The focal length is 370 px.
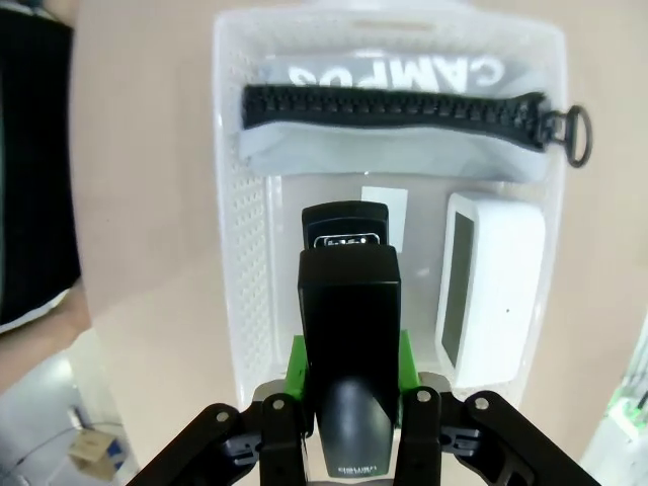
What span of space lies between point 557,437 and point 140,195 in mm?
520

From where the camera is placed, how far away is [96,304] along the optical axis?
1.085ft

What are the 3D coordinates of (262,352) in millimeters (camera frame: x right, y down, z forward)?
(-52, 85, 290)

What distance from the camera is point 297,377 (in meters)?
0.12

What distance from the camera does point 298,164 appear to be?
0.23 meters

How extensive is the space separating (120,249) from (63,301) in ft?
0.45

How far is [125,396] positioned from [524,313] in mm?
414

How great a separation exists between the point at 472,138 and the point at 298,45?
0.14m

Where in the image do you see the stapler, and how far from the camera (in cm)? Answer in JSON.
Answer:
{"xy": [350, 334], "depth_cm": 10.0}

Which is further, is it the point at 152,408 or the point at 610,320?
the point at 152,408

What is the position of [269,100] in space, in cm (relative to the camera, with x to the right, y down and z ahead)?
(-2.9, -7.8, 18.1)

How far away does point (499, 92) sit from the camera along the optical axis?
205 millimetres

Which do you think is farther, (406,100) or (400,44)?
(400,44)

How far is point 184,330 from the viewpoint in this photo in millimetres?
326

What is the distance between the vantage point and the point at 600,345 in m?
0.30

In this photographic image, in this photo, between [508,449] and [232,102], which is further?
[232,102]

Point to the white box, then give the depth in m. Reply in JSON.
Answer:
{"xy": [490, 294], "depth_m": 0.217}

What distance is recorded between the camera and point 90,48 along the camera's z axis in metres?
0.26

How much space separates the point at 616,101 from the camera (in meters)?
0.24
